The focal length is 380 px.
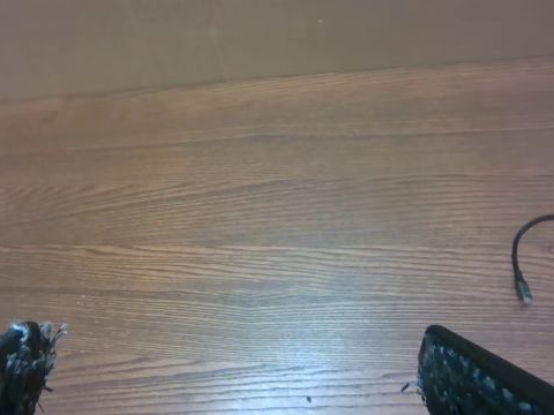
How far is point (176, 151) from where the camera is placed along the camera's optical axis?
0.67 m

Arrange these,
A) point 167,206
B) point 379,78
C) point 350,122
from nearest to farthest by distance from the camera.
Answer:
point 167,206 < point 350,122 < point 379,78

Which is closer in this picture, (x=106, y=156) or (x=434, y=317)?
(x=434, y=317)

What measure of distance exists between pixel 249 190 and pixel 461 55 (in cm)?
46.6

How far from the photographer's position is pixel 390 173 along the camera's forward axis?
60.7 cm

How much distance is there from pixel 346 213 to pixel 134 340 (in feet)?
1.16

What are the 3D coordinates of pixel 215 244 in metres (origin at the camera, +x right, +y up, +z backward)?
(-0.095, -0.057, -0.564)

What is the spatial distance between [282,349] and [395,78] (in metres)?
0.53

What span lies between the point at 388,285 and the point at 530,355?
166 mm

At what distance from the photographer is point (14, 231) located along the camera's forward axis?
1.997 feet

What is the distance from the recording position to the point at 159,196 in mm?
621

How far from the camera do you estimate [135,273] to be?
0.55m

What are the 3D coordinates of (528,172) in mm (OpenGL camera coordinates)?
(367, 52, -587)

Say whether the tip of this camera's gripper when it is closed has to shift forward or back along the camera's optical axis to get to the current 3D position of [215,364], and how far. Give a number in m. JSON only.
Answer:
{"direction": "forward", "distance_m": 0.378}

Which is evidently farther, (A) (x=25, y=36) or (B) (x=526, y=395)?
(A) (x=25, y=36)

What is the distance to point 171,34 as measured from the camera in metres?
0.68

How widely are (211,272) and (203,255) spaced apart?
0.104ft

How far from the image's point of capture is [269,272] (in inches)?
21.03

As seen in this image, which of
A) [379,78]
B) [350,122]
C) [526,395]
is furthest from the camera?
[379,78]

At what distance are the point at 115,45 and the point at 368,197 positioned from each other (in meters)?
0.55

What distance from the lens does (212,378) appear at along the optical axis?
464 millimetres

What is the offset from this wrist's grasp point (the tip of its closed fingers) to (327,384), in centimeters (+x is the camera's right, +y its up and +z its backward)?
(6.9, -17.6, -35.8)

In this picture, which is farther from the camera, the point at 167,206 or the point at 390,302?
the point at 167,206

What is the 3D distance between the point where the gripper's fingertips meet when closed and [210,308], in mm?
439

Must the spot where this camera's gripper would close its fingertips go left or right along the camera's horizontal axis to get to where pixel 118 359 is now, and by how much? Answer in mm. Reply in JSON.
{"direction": "left", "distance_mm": 203}

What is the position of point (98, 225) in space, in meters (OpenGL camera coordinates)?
(-0.299, -0.030, -0.601)

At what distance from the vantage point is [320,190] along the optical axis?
601 mm
